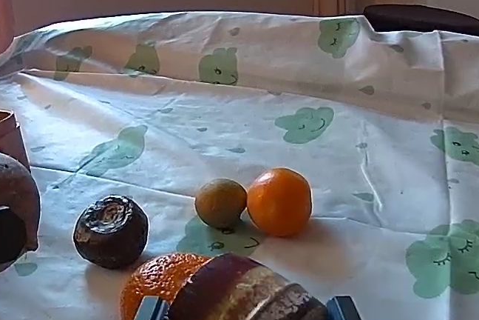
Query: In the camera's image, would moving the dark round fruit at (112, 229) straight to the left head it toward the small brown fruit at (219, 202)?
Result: No
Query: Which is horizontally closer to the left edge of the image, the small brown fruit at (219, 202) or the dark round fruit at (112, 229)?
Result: The dark round fruit
